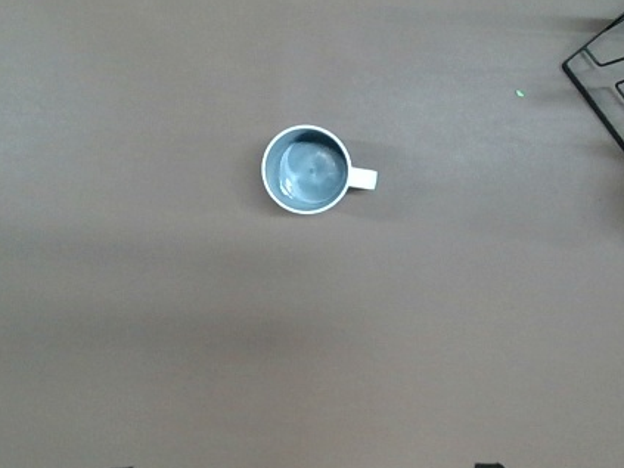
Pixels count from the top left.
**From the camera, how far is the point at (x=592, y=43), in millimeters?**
about 588 mm

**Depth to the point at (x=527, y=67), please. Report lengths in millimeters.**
about 596 mm

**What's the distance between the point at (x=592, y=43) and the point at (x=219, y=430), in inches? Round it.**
about 23 in

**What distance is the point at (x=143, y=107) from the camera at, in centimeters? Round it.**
about 64 cm

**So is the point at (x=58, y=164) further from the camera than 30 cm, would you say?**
yes

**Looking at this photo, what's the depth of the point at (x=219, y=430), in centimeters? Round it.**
about 67 cm

